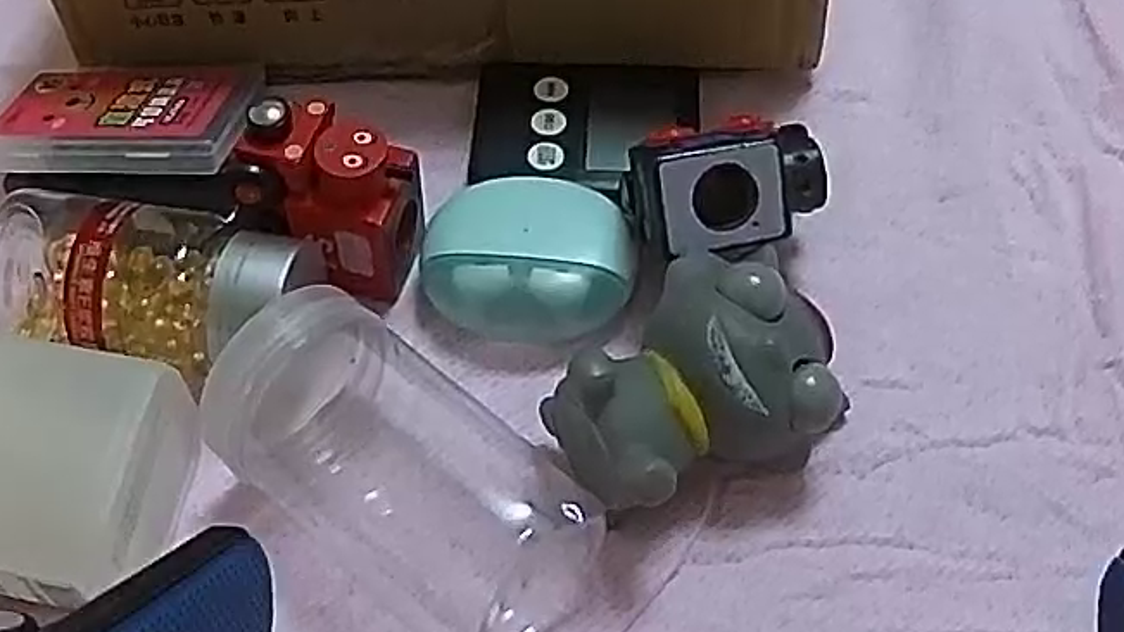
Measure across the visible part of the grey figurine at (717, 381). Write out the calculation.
Actual size ~ 6.8 cm
Opposite edges: (599, 496), (804, 298)
Apparent size = sqrt((804 - 599)**2 + (496 - 298)**2) = 285 px
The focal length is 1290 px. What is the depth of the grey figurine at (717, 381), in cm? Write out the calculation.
Depth = focal length * actual size / apparent size = 1290 * 6.8 / 285 = 30.8 cm
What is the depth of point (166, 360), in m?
0.303
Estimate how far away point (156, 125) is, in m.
0.357
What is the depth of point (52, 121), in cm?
35.8
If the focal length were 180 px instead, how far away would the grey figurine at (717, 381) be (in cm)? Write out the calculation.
Depth = focal length * actual size / apparent size = 180 * 6.8 / 285 = 4.3 cm
